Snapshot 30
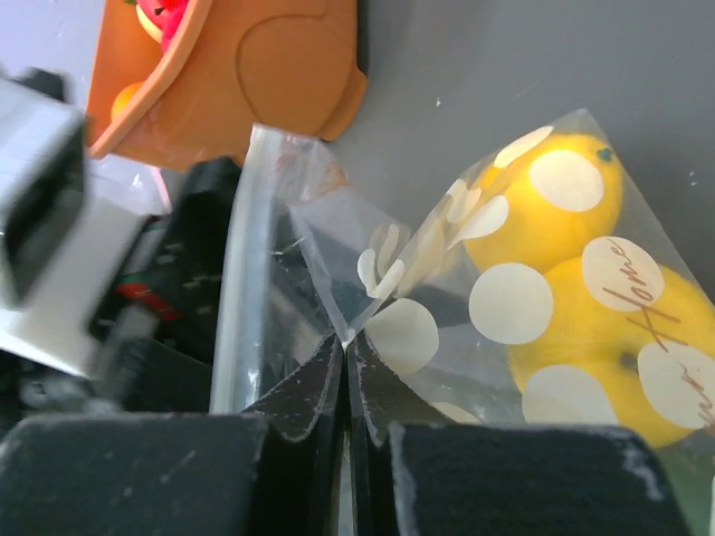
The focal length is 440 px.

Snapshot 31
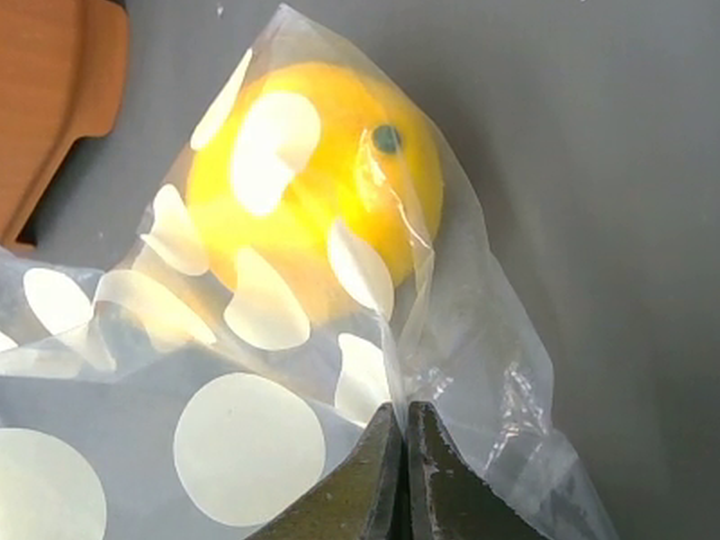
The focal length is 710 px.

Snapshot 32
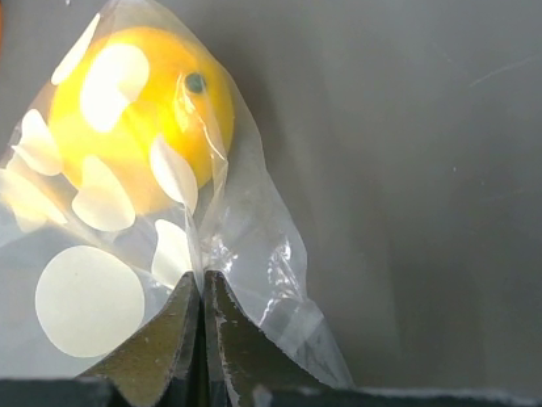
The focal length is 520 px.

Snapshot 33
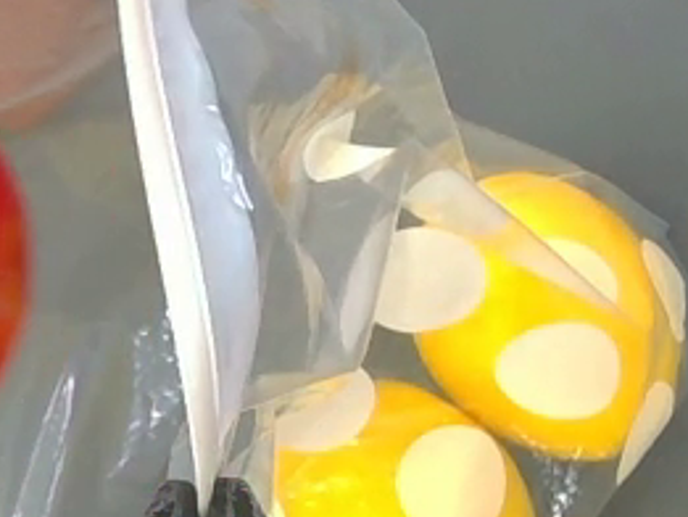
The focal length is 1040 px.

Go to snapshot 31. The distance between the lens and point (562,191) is 18 cm.
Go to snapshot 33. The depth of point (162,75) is 13 cm.
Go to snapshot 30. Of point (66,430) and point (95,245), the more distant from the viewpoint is point (95,245).
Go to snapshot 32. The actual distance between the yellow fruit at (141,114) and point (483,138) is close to 10 cm.
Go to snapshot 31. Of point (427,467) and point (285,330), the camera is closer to point (427,467).
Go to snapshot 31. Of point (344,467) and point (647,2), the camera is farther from point (647,2).
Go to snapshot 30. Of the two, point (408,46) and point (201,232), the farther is point (408,46).
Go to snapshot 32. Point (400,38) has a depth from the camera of 17 cm.
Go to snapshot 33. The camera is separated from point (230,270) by 13 cm.
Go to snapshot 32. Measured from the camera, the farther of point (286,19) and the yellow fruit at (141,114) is point (286,19).
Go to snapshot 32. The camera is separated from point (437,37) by 16 cm.
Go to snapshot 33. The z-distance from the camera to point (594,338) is 26 cm.
